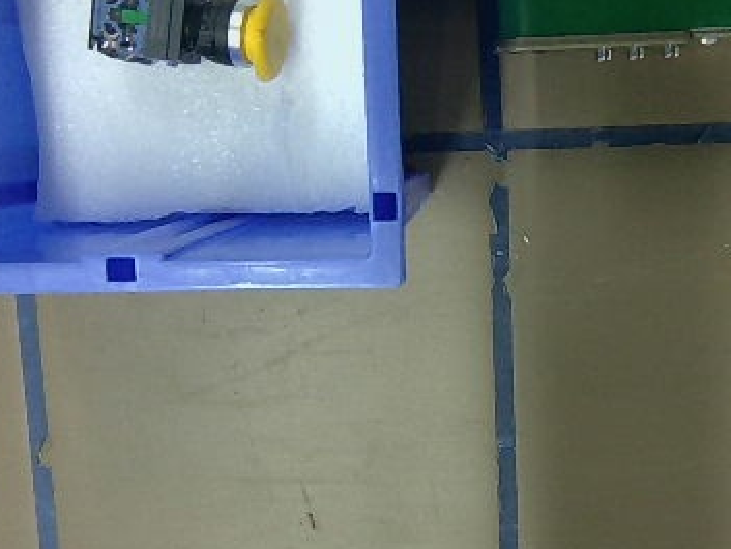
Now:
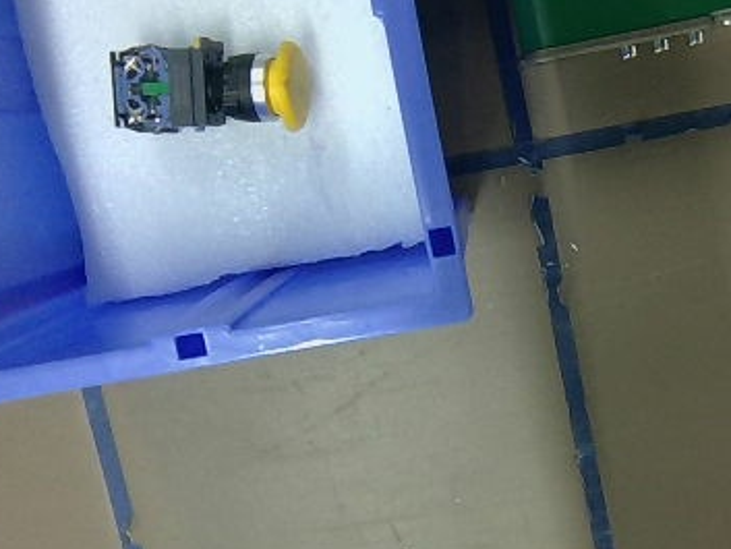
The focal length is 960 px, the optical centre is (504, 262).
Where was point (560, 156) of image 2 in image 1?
[526, 149]
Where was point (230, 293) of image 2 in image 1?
[175, 228]
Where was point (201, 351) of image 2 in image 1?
[131, 276]
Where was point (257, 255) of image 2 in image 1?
[210, 198]
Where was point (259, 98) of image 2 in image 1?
[234, 43]
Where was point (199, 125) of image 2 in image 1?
[172, 60]
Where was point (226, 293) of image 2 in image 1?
[171, 228]
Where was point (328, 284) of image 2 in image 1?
[272, 235]
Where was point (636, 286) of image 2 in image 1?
[580, 289]
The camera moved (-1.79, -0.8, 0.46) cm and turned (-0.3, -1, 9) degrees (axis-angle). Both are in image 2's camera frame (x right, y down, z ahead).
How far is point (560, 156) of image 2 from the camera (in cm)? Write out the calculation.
Same point in image 1: (526, 149)
Lens distortion: small
Corrected for the turn = (526, 149) rotated by (0.3, 1, -9) degrees = (524, 141)
Disparity in x = 524 - 560 = -36 px
Pixels from centre = 524 - 504 = 20 px
Depth = (focal length * move right - pixels from centre * move ahead) / disparity = (960 * (-1.79) - 20 * 0.46) / (-36) = (-1718.4 - 9.2) / (-36) = -1727.6 / (-36) = 48.0 cm
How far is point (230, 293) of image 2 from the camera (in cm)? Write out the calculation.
Same point in image 1: (175, 228)
Lens distortion: small
Corrected for the turn = (175, 228) rotated by (0.3, 1, -9) degrees = (192, 273)
Disparity in x = 192 - 230 = -38 px
Pixels from centre = 192 - 504 = -312 px
Depth = (focal length * move right - pixels from centre * move ahead) / disparity = (960 * (-1.79) - (-312) * 0.46) / (-38) = (-1718.4 - (-143.52)) / (-38) = -1574.88 / (-38) = 41.4 cm
